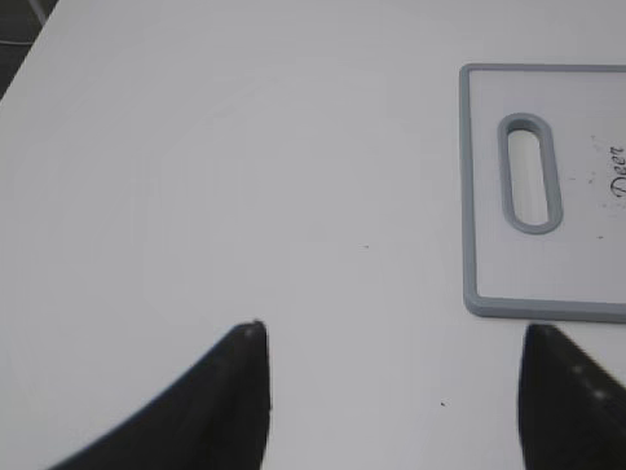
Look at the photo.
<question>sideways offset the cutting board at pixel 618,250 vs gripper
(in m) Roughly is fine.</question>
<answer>Right by 0.15 m.</answer>
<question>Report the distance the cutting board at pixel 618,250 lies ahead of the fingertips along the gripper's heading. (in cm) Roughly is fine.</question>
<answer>Around 28 cm.</answer>
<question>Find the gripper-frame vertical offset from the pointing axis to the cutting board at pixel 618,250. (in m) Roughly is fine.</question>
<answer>Down by 0.10 m.</answer>
